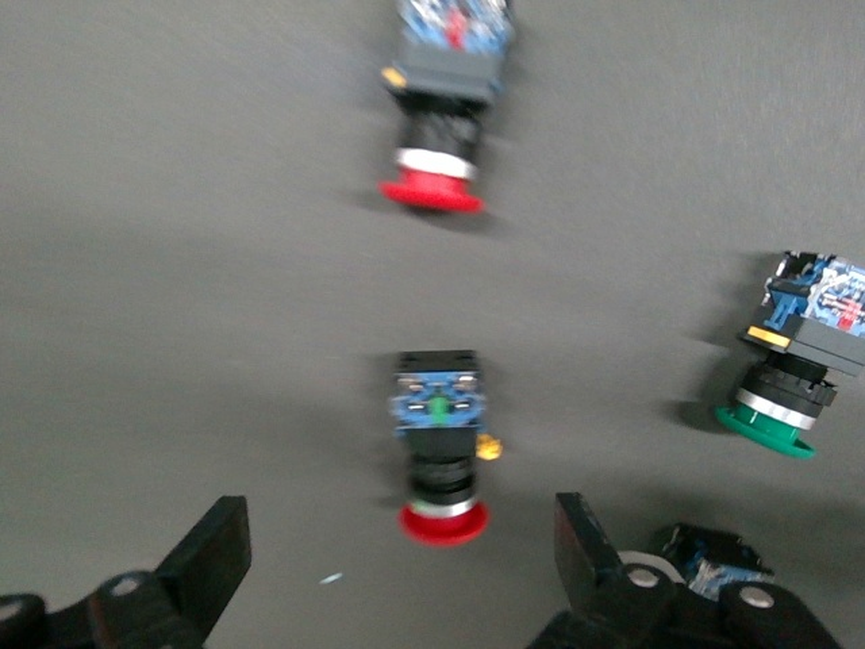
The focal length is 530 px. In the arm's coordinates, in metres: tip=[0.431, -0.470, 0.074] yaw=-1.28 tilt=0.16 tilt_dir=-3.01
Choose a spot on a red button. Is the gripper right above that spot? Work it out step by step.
Red button: pixel (439, 453)
Spot straight below the gripper: (413, 456)
Error right in the image: about 0.011 m
Error up in the image: about 0.002 m
Image right, in the arm's axes = (cos(yaw), sin(yaw)) = (cos(-1.28), sin(-1.28)) = (0.287, -0.958)
Image up, in the arm's axes = (-sin(yaw), cos(yaw)) = (0.958, 0.287)
Move = error right * image right + error up * image up = 0.011 * (0.287, -0.958) + 0.002 * (0.958, 0.287) = (0.005, -0.010) m
New position = tip + move = (0.431, -0.470) + (0.005, -0.010) = (0.436, -0.480) m
Distance to move = sqrt(0.005^2 + (-0.010)^2) = 0.011 m
Lined up (within 0.02 m)? 0.011 < 0.02, so yes
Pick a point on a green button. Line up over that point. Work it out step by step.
Green button: pixel (791, 364)
Spot straight below the gripper: (413, 456)
Error right in the image: about 0.151 m
Error up in the image: about 0.034 m
Image right, in the arm's axes = (cos(yaw), sin(yaw)) = (cos(-1.28), sin(-1.28)) = (0.287, -0.958)
Image up, in the arm's axes = (-sin(yaw), cos(yaw)) = (0.958, 0.287)
Move = error right * image right + error up * image up = 0.151 * (0.287, -0.958) + 0.034 * (0.958, 0.287) = (0.076, -0.135) m
New position = tip + move = (0.431, -0.470) + (0.076, -0.135) = (0.507, -0.605) m
Distance to move = sqrt(0.076^2 + (-0.135)^2) = 0.155 m
Lined up before moving (within 0.02 m)? 0.155 >= 0.02, so no
